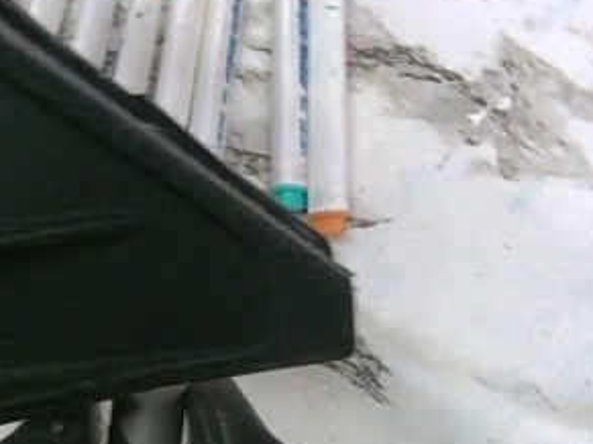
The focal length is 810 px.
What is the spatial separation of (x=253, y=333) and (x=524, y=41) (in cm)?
19.5

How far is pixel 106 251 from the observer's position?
10.8cm

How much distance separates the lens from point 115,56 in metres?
0.28

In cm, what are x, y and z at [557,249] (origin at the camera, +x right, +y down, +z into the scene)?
(8.0, 0.9, 26.4)

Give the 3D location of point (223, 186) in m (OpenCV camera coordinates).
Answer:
(-0.010, -0.005, 0.111)

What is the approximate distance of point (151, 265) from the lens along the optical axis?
11.0 centimetres

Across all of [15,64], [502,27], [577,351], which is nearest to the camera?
[15,64]

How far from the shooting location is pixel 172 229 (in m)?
0.11

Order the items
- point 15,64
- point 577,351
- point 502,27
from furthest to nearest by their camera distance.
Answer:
point 502,27
point 577,351
point 15,64

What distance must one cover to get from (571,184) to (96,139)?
19.7cm

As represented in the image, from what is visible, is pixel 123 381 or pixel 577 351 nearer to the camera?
pixel 123 381

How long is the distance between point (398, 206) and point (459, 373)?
57mm

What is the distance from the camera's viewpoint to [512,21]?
0.28 m

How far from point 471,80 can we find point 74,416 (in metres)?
0.20

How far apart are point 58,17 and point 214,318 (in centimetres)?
20.3

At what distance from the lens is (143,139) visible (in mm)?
106

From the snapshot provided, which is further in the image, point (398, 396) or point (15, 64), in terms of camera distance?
point (398, 396)

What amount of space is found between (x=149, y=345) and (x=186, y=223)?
0.02 meters

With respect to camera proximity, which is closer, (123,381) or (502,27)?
(123,381)

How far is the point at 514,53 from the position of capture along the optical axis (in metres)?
0.28

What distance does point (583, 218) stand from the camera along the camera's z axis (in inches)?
10.44

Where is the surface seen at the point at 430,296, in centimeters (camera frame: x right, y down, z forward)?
(4.2, 2.4, 26.3)

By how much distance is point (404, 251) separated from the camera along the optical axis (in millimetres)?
266
